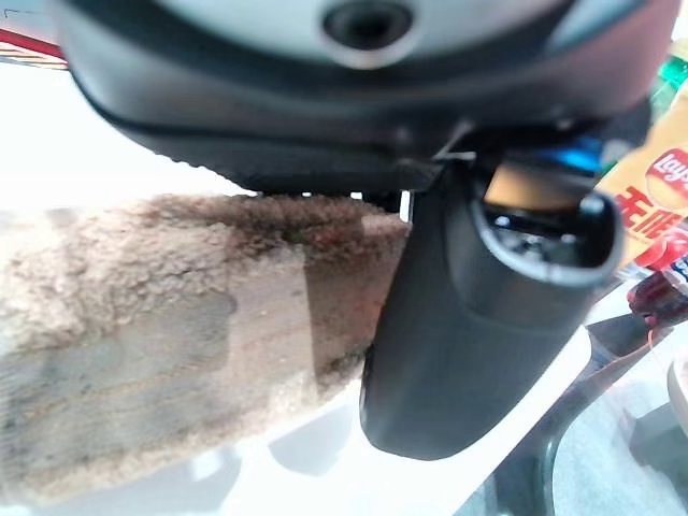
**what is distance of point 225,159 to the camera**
2.5 in

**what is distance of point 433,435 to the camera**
3.0 in

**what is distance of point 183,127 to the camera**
2.0 in

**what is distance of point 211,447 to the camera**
3.7 in

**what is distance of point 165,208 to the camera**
3.0 in

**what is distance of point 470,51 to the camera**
1.6 in

